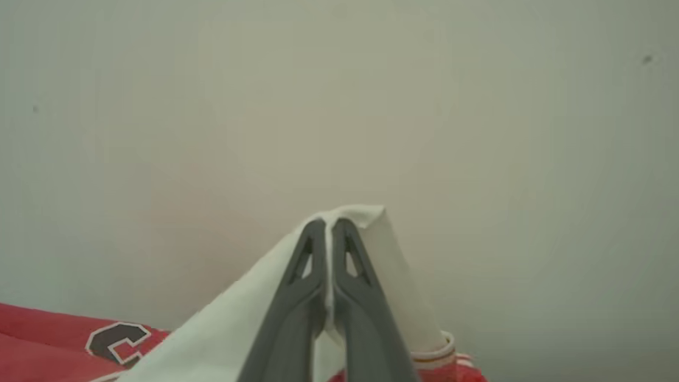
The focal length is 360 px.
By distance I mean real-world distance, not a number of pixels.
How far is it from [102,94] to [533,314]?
0.484 meters

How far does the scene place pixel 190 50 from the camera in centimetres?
33.4

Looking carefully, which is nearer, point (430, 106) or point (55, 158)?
point (430, 106)

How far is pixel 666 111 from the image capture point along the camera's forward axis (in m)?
0.275

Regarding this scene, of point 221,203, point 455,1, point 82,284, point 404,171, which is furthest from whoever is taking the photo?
point 82,284

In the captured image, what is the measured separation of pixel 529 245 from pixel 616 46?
0.171m

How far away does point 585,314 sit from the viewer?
0.338 meters

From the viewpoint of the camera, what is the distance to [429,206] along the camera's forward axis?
33.5cm

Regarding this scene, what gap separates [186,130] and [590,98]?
354mm

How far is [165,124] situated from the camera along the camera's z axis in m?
0.361

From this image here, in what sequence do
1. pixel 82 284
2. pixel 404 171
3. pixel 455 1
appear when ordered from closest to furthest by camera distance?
1. pixel 455 1
2. pixel 404 171
3. pixel 82 284

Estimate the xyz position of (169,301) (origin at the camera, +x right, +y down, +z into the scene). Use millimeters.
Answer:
(-209, 136, 435)

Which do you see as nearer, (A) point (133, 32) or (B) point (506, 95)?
(B) point (506, 95)

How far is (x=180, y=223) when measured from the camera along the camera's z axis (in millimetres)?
394

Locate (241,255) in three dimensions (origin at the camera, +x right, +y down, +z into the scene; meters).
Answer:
(-0.108, 0.070, 0.393)

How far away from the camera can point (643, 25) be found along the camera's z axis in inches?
10.28

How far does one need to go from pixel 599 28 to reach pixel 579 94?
0.047 metres

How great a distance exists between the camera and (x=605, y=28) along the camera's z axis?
0.875ft

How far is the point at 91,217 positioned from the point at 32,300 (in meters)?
0.198

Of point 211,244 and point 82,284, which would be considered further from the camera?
point 82,284

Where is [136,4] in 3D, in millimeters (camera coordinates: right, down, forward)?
(-181, -166, 331)

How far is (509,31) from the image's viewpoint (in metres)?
0.281

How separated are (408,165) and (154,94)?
0.826 feet
